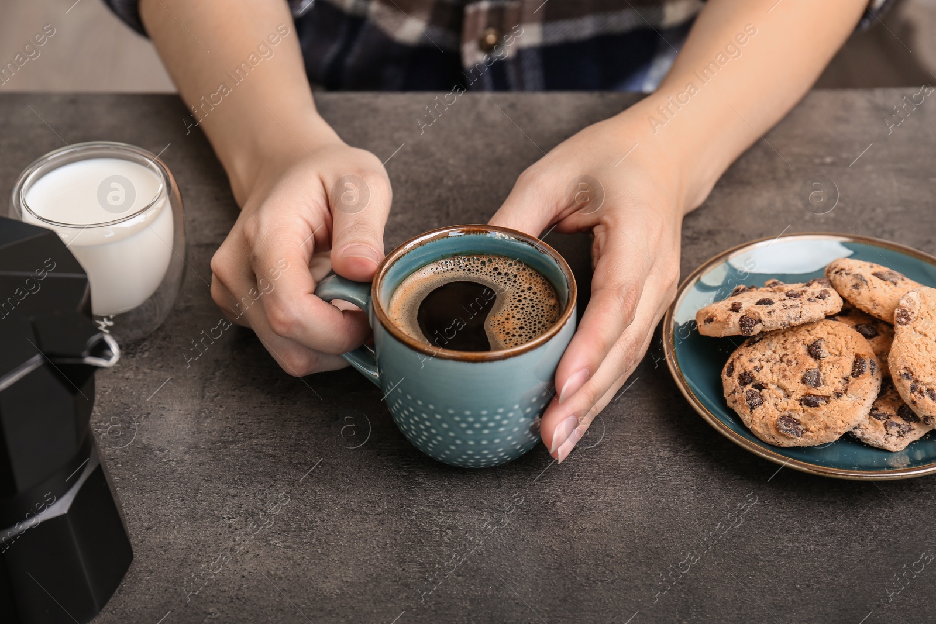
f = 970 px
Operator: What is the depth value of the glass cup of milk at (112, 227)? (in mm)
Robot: ~420 mm.
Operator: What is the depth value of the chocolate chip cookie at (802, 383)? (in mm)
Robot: ~404 mm.
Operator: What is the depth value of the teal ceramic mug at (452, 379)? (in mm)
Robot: ~352 mm.
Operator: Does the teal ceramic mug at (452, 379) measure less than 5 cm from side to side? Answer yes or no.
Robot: No.
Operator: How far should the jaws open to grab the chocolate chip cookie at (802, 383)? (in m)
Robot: ~0.064 m.
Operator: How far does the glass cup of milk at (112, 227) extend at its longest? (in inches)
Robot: ~3.6 in.
